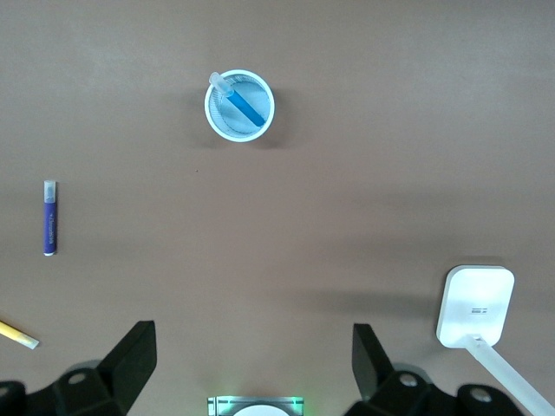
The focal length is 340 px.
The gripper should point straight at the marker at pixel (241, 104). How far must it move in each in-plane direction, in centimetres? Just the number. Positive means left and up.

(3.8, 16.8)

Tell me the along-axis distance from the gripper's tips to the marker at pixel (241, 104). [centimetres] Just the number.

31.6

